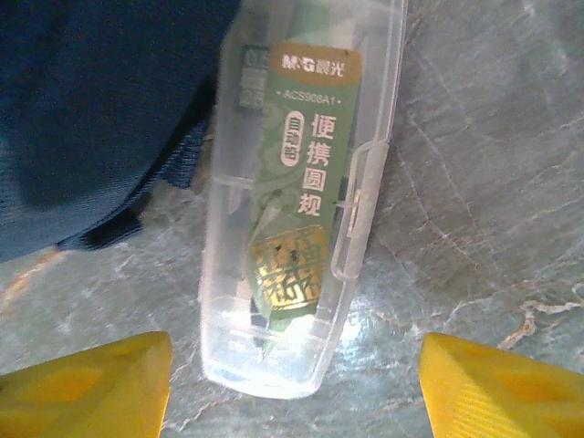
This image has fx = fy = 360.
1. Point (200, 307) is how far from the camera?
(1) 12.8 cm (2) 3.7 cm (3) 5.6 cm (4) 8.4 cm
1
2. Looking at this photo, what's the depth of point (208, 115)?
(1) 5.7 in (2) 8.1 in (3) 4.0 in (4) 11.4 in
3
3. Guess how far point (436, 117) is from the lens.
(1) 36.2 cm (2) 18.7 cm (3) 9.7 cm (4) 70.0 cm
3
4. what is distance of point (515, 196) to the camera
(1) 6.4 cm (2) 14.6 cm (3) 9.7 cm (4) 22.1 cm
3
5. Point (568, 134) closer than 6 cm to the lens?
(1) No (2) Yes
1
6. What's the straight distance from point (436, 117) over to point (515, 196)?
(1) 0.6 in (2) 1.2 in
2
